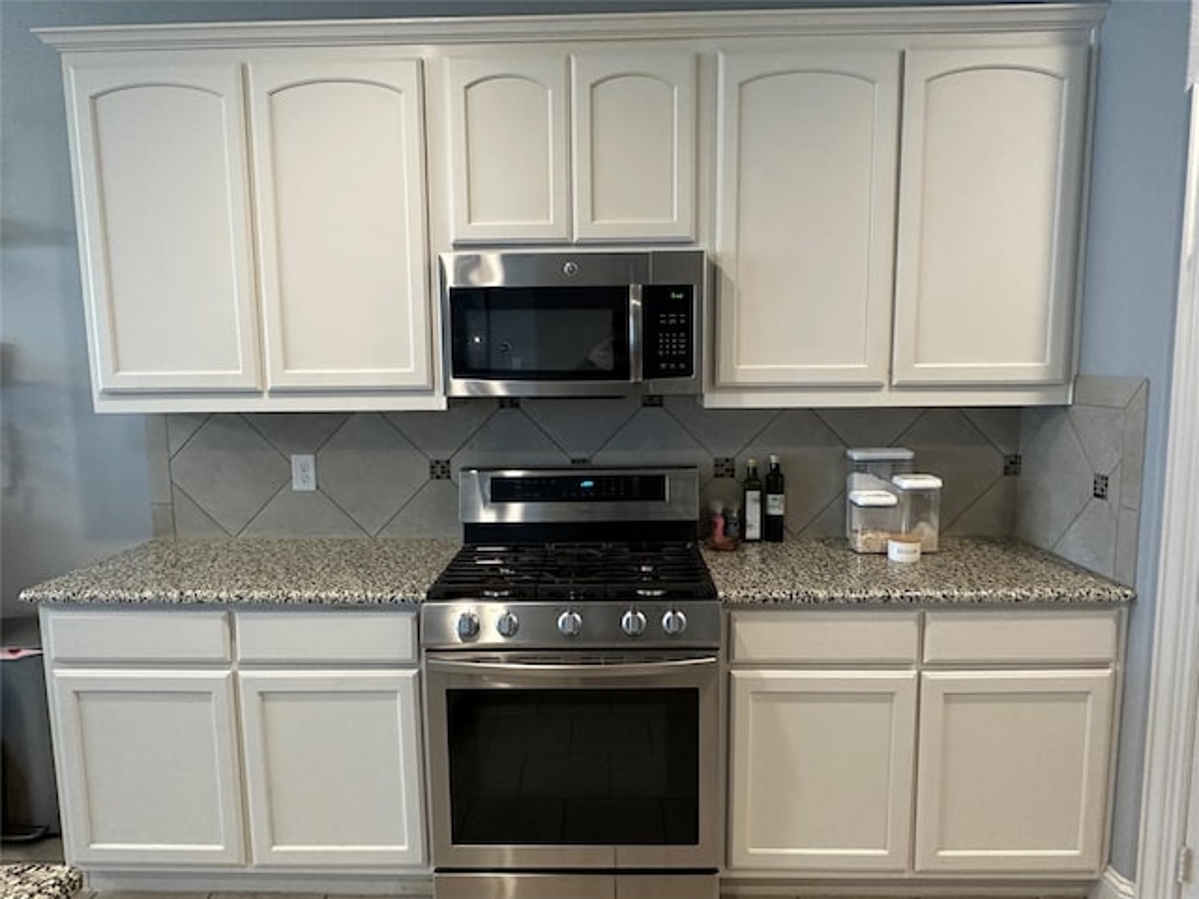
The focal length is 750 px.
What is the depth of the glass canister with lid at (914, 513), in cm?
222.9
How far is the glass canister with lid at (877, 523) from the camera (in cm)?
230.9
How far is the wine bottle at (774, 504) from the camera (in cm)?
235.4
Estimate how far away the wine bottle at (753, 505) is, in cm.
235.5
